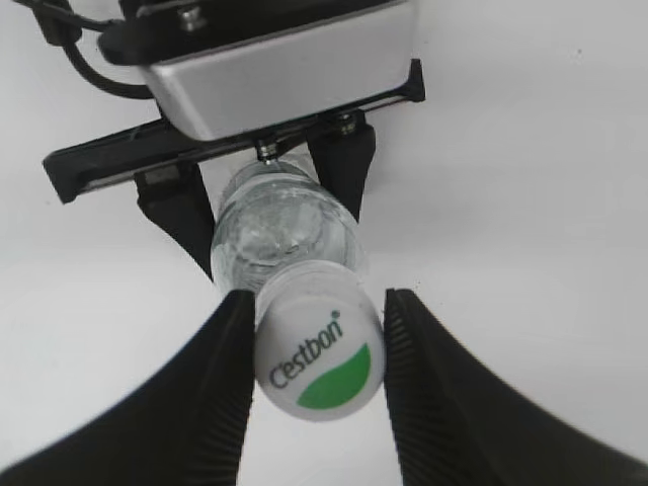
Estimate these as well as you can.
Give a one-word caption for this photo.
Bottle
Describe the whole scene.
A clear plastic bottle with a white cap marked "C'estbon" and a green shape lies on a pale surface. Black gripper fingers reach in from the bottom of the photo on either side of the cap. Near the top, a black and silver-grey gripper-like device with dark fingers and a cable is positioned over the bottle.
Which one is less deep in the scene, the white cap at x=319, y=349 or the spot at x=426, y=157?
The white cap at x=319, y=349.
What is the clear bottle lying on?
The clear bottle is lying on a plain white surface.
